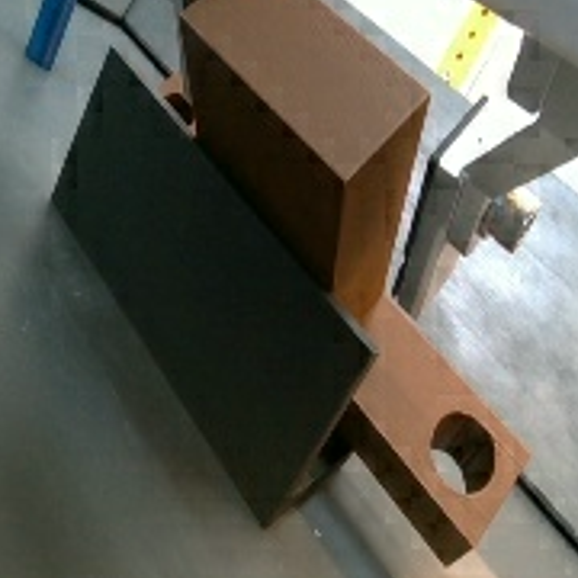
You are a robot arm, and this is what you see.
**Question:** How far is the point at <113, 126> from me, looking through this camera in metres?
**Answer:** About 0.166 metres

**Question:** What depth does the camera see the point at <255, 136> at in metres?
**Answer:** About 0.124 metres

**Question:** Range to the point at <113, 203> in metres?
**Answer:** About 0.166 metres

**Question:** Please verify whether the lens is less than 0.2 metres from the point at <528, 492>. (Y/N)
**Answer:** N

